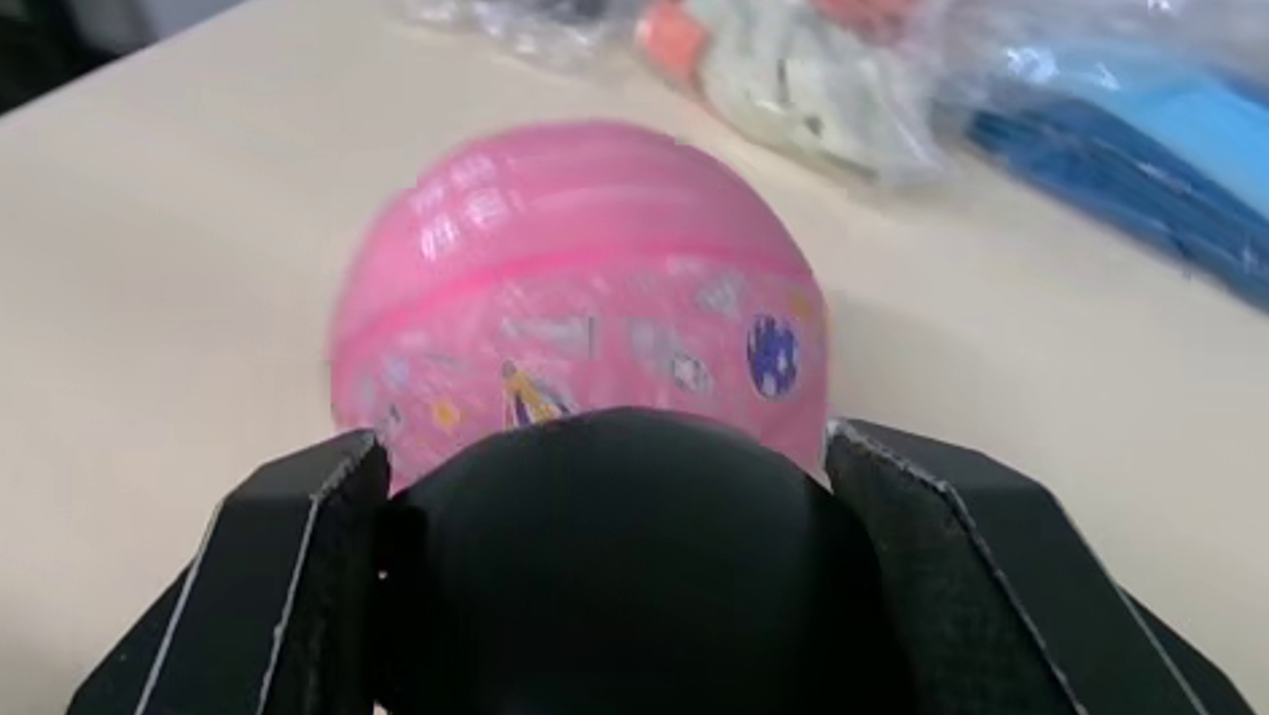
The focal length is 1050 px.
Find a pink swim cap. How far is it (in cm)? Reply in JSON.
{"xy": [576, 267], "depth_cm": 31.8}
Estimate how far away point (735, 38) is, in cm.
61.1
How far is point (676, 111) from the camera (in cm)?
65.4
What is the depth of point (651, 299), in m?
0.316
